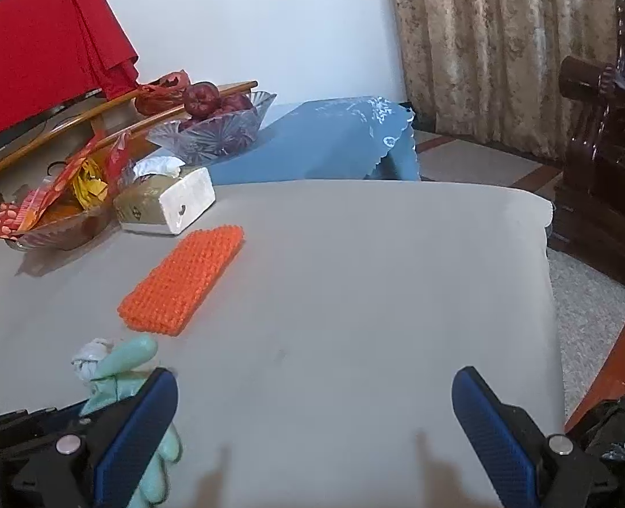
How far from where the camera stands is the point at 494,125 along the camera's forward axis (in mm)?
1757

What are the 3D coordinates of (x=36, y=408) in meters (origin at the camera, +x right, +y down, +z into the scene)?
(-0.231, 0.123, 0.204)

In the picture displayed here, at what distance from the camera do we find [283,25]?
5.532 feet

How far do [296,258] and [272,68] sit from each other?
5.954 ft

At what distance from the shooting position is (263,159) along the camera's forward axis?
1.866 ft

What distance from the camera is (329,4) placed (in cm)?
176.2

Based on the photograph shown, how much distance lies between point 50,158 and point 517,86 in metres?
2.360

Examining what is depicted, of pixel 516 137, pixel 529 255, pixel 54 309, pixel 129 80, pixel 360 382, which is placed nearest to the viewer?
pixel 360 382

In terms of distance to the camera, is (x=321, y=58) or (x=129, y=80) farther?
(x=321, y=58)

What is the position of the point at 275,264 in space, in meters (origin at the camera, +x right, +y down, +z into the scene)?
(-0.032, 0.009, 0.302)

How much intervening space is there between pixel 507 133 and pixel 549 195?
62.5 centimetres

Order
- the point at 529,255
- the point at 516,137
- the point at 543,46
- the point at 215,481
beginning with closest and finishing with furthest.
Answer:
the point at 215,481 < the point at 529,255 < the point at 543,46 < the point at 516,137

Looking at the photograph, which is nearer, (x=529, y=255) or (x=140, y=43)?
(x=529, y=255)

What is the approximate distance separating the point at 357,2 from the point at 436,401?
94.98 inches

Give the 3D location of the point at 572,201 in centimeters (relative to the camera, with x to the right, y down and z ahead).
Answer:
(78.4, -17.4, 84.5)

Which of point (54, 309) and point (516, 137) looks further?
point (516, 137)

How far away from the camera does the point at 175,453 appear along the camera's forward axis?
165mm

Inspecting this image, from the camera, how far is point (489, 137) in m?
1.817

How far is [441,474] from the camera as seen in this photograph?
132 millimetres

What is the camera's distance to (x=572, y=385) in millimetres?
593

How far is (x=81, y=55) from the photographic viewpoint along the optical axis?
38.37 inches

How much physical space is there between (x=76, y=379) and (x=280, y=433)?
0.607 ft

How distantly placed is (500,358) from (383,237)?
0.153 m
